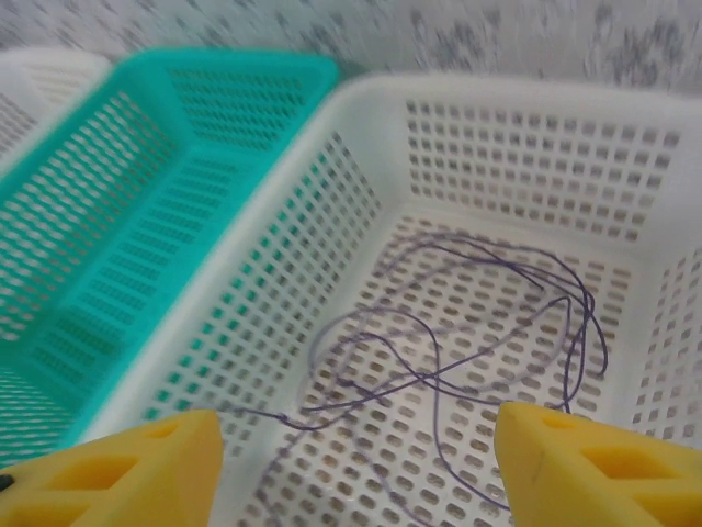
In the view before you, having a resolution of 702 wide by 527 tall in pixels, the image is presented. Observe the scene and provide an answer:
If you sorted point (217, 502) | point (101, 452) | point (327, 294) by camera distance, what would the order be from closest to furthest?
point (101, 452) < point (217, 502) < point (327, 294)

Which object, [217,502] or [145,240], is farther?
[145,240]

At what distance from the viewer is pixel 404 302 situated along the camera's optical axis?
31.4cm

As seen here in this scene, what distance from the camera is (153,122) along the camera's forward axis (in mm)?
455

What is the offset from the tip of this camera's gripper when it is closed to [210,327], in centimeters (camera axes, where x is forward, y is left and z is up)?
(15.2, 8.3, -0.1)

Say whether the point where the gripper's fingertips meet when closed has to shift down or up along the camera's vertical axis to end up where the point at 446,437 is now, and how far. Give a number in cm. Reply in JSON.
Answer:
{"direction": "down", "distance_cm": 6.9}

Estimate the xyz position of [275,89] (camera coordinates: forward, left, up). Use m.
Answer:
(0.373, 0.067, 0.153)

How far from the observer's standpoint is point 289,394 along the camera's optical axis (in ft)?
0.97

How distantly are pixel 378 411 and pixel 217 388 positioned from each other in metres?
0.10

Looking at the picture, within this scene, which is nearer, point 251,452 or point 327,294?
point 251,452

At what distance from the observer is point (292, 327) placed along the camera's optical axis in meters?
0.29

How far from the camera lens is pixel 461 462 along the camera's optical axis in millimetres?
248

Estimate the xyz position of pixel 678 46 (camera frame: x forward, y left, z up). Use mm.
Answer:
(245, -188, 125)

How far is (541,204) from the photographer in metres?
0.30

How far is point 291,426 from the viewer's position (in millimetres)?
286

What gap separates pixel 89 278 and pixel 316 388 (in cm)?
27.6

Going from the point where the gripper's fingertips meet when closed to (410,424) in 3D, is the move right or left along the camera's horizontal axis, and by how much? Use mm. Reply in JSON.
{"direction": "right", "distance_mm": 35}

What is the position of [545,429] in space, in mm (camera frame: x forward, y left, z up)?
(76, -35, -30)

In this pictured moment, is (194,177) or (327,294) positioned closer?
(327,294)

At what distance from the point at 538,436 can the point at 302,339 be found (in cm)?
23.9

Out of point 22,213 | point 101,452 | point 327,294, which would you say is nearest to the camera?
point 101,452

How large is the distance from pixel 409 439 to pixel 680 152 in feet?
0.74

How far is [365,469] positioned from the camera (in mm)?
260

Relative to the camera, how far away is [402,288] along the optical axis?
32.1cm

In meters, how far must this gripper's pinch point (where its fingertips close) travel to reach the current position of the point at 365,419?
0.20

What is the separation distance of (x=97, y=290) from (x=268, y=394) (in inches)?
9.28

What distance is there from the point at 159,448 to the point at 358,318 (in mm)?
247
